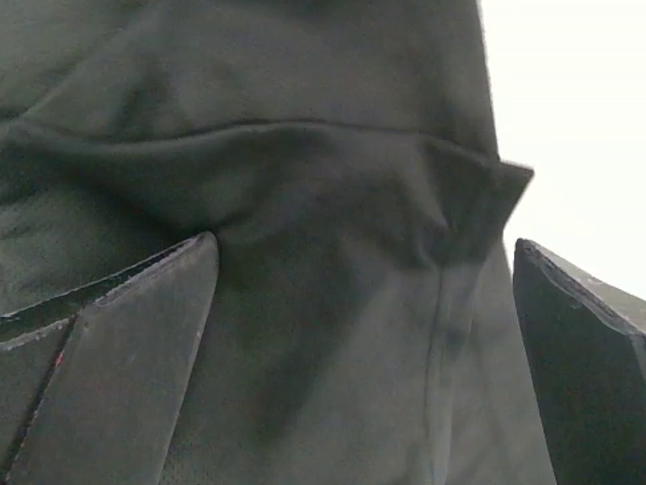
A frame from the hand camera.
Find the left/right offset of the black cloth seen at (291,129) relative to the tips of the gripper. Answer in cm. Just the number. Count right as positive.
-2.1

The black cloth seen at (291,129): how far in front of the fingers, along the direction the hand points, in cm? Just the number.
2.7

